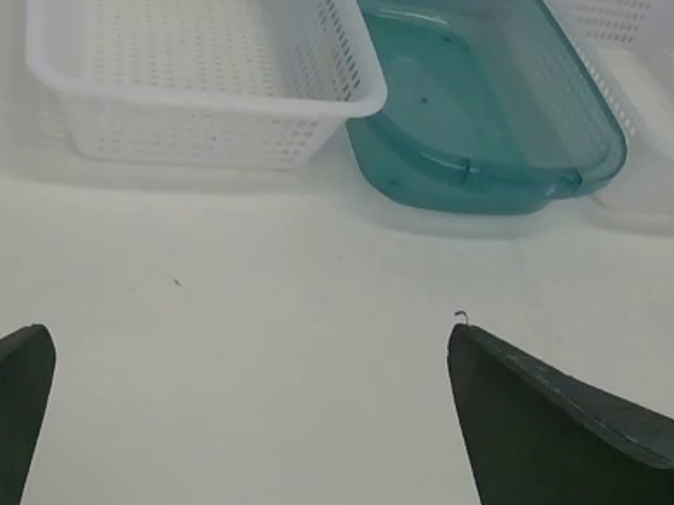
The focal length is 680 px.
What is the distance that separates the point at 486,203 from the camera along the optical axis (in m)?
0.588

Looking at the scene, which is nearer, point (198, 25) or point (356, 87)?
point (356, 87)

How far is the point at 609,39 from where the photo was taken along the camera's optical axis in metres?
0.907

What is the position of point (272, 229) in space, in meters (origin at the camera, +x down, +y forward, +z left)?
(-0.017, 0.547, 0.056)

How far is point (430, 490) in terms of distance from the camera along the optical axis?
0.451 meters

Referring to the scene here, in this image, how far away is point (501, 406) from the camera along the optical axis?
0.403 feet

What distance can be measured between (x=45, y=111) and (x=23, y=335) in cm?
48.0

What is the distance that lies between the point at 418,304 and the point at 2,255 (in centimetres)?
31.7

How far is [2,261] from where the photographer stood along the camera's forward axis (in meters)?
0.450

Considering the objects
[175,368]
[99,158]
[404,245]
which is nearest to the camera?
[175,368]

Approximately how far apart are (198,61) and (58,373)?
0.354m

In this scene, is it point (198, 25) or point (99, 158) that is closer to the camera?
point (99, 158)

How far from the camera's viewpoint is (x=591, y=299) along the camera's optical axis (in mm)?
613

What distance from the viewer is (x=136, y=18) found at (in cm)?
65.9

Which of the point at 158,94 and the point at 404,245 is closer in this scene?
the point at 158,94

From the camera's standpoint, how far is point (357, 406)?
471mm

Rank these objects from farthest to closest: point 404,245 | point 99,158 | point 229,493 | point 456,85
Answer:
point 456,85 > point 404,245 > point 99,158 > point 229,493

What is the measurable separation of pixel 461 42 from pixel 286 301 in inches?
17.93

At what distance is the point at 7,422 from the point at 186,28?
2.036 feet

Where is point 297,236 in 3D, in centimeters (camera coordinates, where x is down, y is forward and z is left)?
(-1.2, 55.0, 3.7)

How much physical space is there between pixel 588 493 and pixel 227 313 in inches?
16.09

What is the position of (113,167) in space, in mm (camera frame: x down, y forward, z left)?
(-69, 532, 185)

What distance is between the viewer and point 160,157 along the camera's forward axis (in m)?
0.528
